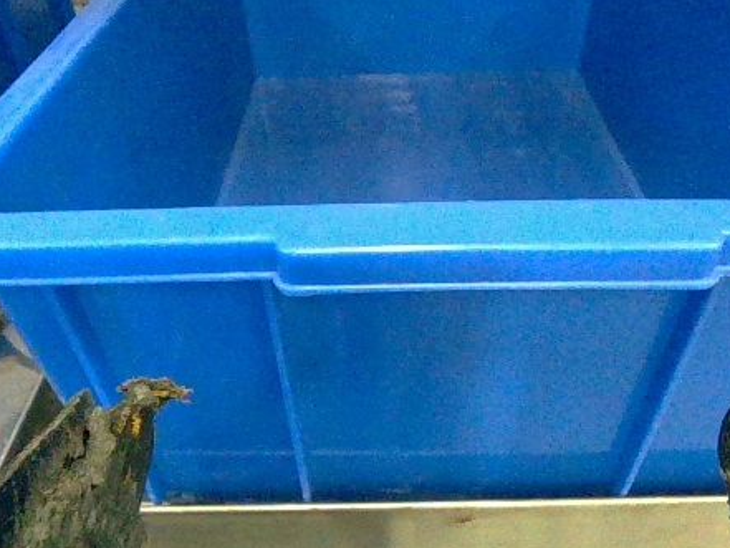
Input: I need the actual distance from the surface at (260,466) to the surface at (164,376), not the on-screen one. (Unit: inches)
Output: 2.6 inches
Input: How far is the surface at (396,335) from me, looking through this camera (inches)?
Output: 8.2 inches
Input: need distance the surface at (189,500) to the surface at (396,335)
(Unit: inches)
Output: 5.6 inches
Input: What's the camera depth reading for the surface at (631,532) (inches)?
Output: 10.8 inches
Input: Compared with the surface at (164,376), is the surface at (260,466) closer to the camera?
Output: nope
Input: camera to the surface at (189,500) distance pls
(Unit: inches)
Output: 11.4 inches
Input: In three-dimensional space, how far apart are the surface at (616,495) and the surface at (290,441) (inches)?
Output: 5.3 inches
